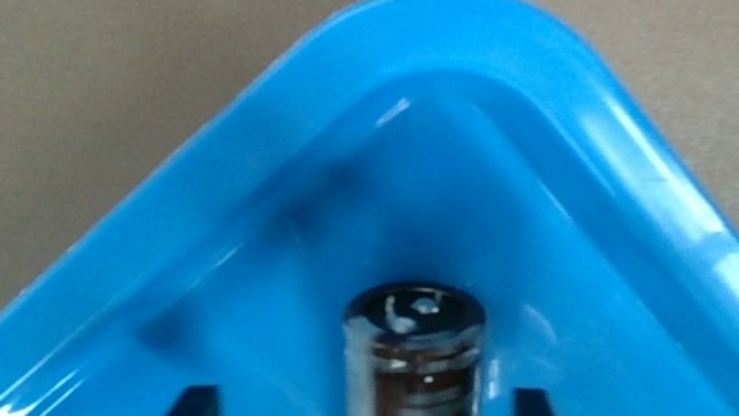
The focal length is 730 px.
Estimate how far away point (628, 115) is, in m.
0.128
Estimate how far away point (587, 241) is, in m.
0.164
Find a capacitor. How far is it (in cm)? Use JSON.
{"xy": [414, 336], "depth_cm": 14.5}
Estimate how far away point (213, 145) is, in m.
0.130
